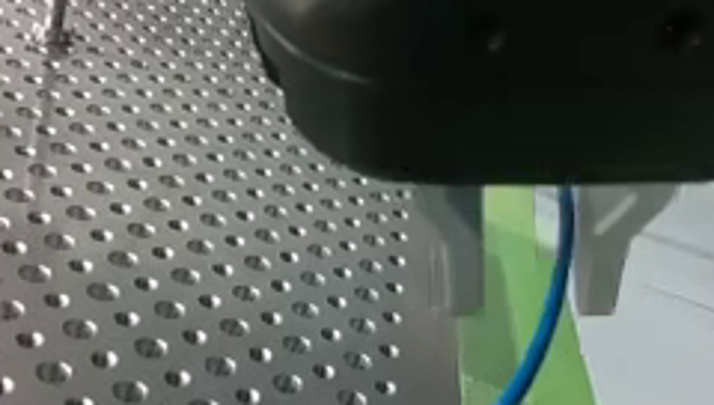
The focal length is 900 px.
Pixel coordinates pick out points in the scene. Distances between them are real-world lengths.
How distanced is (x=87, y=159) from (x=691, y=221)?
33.0cm

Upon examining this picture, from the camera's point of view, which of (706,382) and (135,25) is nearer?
(706,382)

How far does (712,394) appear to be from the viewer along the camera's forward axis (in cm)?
33.6

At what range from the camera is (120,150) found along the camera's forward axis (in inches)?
14.38

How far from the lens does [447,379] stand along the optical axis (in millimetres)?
292

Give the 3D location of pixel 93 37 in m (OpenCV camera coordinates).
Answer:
(-0.124, -0.078, 0.456)

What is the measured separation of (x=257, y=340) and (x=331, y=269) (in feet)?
0.185

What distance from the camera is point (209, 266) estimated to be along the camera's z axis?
1.024 feet

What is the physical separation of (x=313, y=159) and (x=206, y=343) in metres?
0.150

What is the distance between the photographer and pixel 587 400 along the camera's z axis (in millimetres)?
305

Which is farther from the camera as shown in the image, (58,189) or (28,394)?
(58,189)

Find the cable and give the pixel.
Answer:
(519,382)

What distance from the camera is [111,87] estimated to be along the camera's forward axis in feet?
1.351

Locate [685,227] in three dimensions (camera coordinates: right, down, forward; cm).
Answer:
(18.4, 1.4, 49.1)

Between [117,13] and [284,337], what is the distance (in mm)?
268

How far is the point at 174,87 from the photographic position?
43.2 cm

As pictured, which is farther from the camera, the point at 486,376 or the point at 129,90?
the point at 129,90

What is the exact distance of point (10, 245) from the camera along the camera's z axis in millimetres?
295
